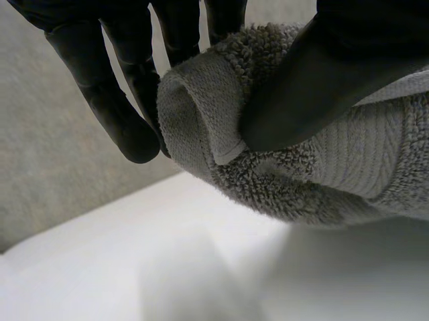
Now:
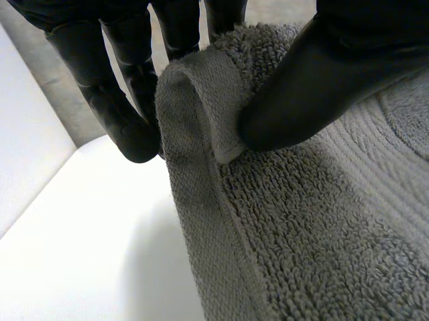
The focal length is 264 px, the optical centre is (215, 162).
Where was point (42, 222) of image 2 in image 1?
out of view
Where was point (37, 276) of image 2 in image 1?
out of view
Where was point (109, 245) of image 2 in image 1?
out of view
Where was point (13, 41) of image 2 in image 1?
out of view
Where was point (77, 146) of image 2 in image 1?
[2, 251]
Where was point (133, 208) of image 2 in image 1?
out of view
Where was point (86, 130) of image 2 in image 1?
[13, 233]
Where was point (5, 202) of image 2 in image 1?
out of view
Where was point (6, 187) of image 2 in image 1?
out of view
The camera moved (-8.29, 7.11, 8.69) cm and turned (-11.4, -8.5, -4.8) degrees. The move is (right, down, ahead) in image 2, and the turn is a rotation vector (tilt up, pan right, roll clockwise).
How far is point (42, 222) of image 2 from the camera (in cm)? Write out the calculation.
Match in image 1: out of view, so can't triangulate
Depth by eye ≈ 30.4 cm
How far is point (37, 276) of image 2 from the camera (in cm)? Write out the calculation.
Match in image 1: out of view, so can't triangulate
Depth by eye ≈ 22.5 cm
